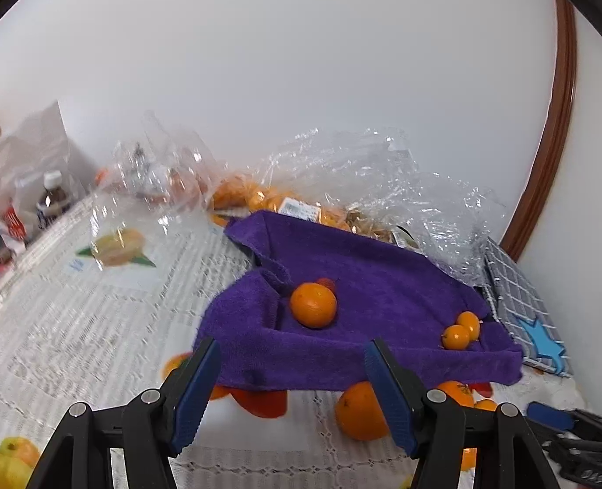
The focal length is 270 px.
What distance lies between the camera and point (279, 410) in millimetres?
148

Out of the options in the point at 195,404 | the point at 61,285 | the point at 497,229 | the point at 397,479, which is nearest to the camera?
the point at 195,404

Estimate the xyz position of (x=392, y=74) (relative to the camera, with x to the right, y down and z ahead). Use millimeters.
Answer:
(178, -338, 430)

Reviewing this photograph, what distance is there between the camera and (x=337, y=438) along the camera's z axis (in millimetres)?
139

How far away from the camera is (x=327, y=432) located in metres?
0.14

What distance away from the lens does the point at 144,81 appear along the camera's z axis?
14.48 inches

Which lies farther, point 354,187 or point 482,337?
point 354,187

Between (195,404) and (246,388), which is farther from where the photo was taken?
(246,388)

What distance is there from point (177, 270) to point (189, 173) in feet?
0.46

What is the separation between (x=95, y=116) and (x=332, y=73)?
46.1 centimetres

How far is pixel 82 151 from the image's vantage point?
1.292 feet

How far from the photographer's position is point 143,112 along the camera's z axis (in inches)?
15.56

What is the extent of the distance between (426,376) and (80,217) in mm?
416

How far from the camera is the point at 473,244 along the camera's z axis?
406 mm

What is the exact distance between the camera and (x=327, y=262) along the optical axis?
34.2 centimetres

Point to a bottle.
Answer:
(51, 197)

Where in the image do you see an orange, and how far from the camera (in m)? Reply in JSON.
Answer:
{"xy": [359, 412], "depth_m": 0.136}

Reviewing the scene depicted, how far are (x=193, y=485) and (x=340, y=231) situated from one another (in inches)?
12.89

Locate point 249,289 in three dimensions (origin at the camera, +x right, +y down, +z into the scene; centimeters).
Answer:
(-3.7, 3.2, 18.8)
